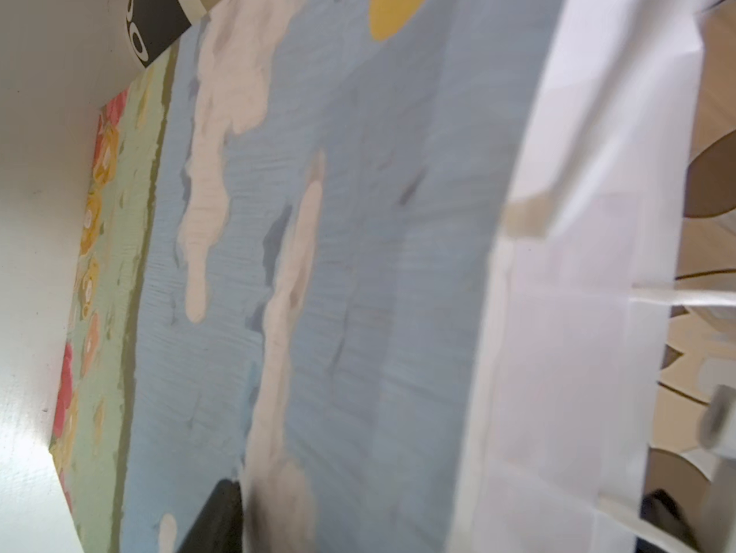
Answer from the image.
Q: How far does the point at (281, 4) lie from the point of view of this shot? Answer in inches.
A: 3.9 in.
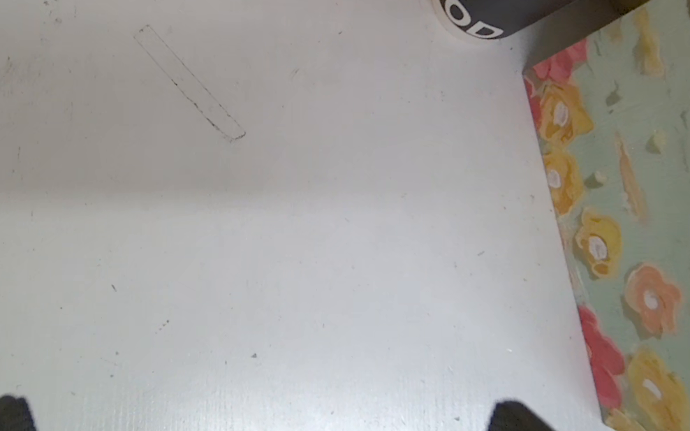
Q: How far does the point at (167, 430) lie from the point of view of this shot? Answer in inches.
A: 10.3 in.
